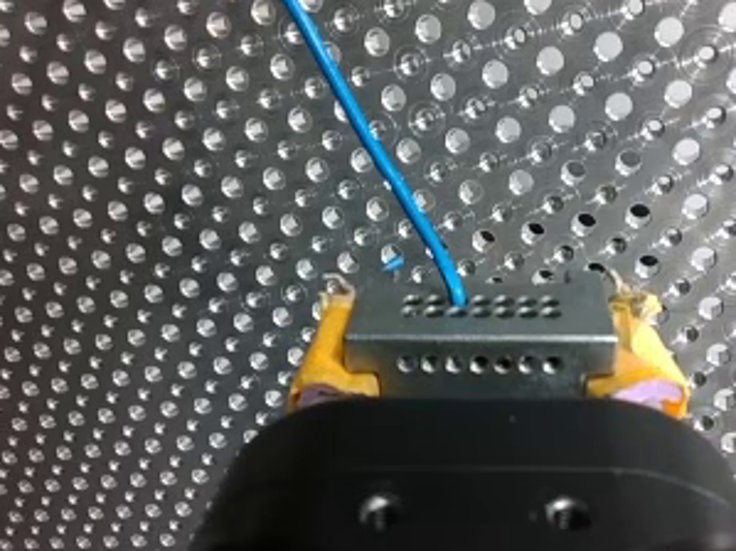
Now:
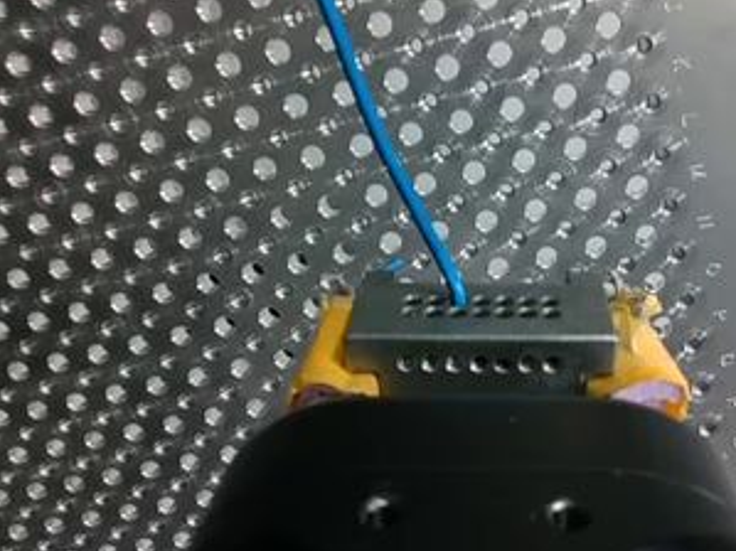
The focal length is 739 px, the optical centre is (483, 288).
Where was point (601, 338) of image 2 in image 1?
moved
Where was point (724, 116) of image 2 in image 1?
out of view
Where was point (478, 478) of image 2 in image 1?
on the gripper
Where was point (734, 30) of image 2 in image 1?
out of view
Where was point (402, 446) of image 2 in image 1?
on the gripper
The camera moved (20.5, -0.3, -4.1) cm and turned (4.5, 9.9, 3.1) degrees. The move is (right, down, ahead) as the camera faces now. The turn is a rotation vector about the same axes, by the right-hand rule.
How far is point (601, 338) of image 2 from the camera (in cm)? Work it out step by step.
In image 1: it moved, so can't triangulate
Estimated depth ≈ 11.7 cm
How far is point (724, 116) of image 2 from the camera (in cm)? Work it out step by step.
In image 1: out of view, so can't triangulate
Estimated depth ≈ 29.9 cm
